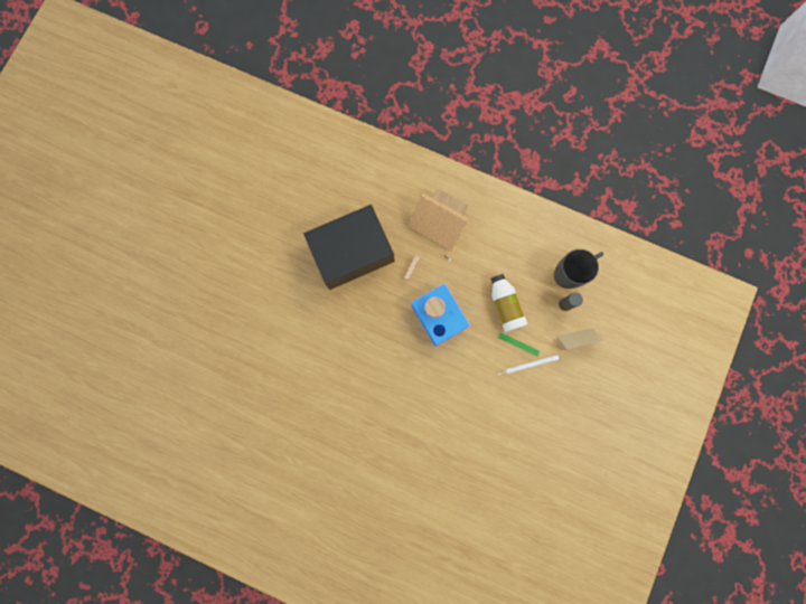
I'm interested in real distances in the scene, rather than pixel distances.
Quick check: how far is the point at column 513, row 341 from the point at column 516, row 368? 5.7 cm
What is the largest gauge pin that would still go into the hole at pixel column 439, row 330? 2.6 cm
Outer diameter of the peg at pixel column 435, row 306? 4.0 cm
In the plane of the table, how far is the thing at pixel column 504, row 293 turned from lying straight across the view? 71 degrees
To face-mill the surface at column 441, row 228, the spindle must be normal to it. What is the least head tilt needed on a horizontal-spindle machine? 44 degrees
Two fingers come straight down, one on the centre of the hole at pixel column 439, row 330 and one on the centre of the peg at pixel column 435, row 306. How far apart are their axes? 4.6 cm
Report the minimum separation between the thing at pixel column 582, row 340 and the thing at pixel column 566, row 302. 4.7 cm
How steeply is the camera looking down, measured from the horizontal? 81 degrees
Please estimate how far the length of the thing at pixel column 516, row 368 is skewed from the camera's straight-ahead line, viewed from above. 75 degrees
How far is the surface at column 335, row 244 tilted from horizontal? 0 degrees
